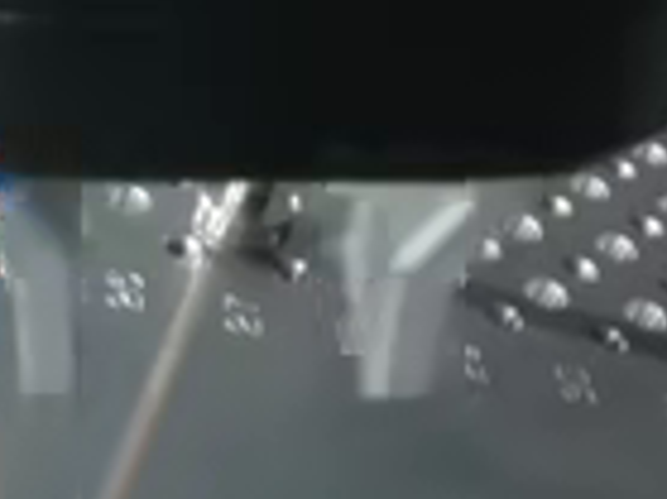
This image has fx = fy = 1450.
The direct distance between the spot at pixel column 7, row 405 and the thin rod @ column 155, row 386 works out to 1.0 in.
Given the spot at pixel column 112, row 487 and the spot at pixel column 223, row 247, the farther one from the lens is the spot at pixel column 223, row 247.
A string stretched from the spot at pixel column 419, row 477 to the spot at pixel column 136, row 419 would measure 1.8 in.
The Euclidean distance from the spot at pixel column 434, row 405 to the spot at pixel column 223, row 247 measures 1.8 in.
